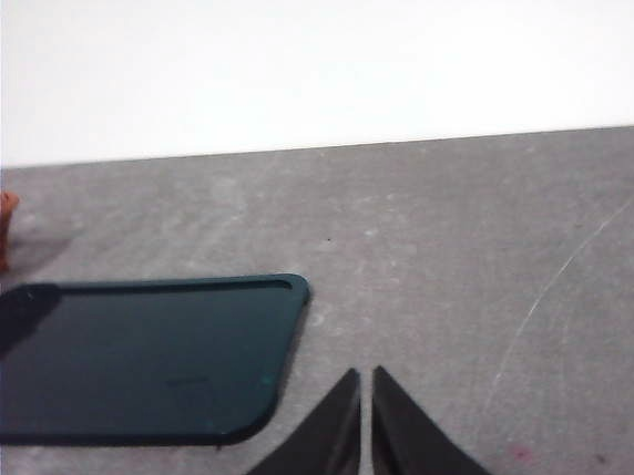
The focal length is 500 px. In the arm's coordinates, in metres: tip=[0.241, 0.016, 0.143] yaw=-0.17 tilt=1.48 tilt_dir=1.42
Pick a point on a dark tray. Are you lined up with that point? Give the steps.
Dark tray: at (144, 355)
Where the gripper would land, going straight down: below the image
Offset right in the image ≈ -0.168 m
Offset up in the image ≈ 0.180 m
Image right, in the arm's axes = (cos(yaw), sin(yaw)) = (cos(-0.17), sin(-0.17)) = (0.986, -0.169)
Image up, in the arm's axes = (-sin(yaw), cos(yaw)) = (0.169, 0.986)
Move = offset right × image right + offset up × image up = -0.168 × (0.986, -0.169) + 0.180 × (0.169, 0.986) = (-0.135, 0.206) m
Target = tip + move = (0.241, 0.016) + (-0.135, 0.206) = (0.106, 0.222) m
Distance to move = √((-0.135)² + 0.206²) = 0.246 m
Lined up (within 0.02 m)? 0.246 ≥ 0.02, so no
